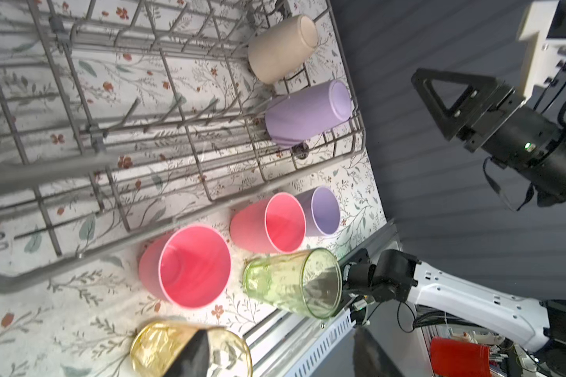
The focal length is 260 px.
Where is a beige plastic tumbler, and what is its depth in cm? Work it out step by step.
Pixel: (282, 48)
Edges: (251, 68), (316, 28)
Size in pixels = sqrt((316 - 251)**2 + (68 - 28)**2) = 76 px
Physical size ~ 12.1 cm
Depth = focal length * physical size / size in pixels = 260 * 12.1 / 76 = 41.4 cm
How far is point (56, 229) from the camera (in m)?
0.277
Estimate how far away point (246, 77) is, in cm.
50.3
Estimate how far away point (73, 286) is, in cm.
27.8
